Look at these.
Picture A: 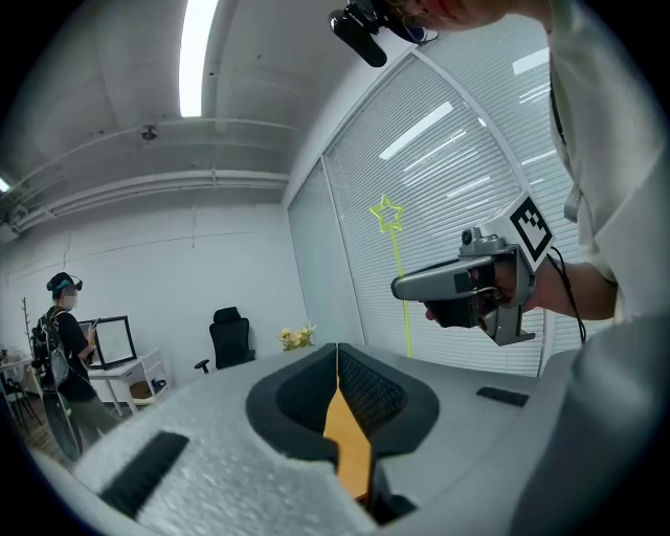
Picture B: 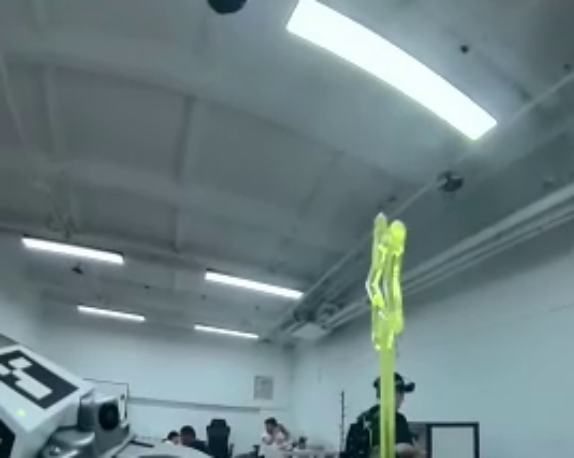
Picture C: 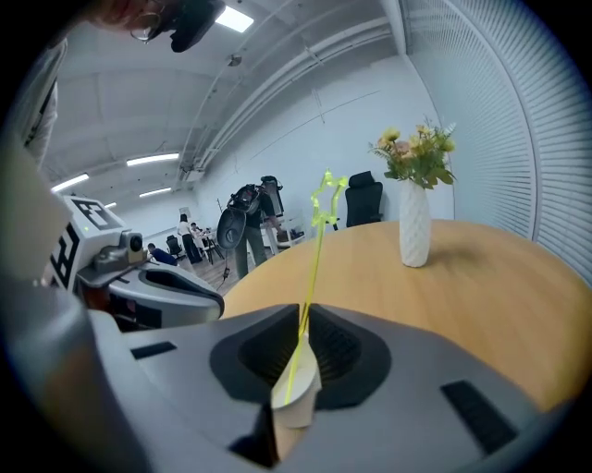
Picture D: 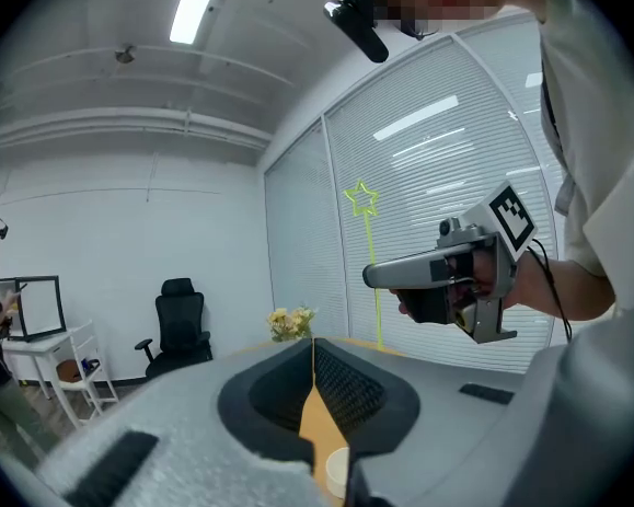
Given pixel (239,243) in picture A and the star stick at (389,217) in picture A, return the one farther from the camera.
pixel (239,243) in picture A

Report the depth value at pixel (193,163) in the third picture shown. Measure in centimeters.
369 cm

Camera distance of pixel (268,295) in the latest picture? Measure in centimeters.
213 cm

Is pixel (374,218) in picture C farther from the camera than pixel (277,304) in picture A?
no

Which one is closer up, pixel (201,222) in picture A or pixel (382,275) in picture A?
pixel (382,275) in picture A

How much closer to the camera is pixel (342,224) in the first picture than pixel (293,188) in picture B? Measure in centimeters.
287 cm

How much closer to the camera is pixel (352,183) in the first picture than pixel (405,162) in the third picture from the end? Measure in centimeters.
223 cm

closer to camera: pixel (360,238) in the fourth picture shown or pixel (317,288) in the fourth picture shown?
pixel (360,238) in the fourth picture shown

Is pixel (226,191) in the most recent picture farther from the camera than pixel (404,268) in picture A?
yes

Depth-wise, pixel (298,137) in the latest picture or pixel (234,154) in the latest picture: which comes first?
pixel (298,137) in the latest picture

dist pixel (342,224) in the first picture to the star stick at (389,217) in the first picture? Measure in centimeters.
47 cm

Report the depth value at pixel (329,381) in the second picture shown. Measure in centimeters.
583 cm

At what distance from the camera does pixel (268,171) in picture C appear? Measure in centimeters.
280 cm

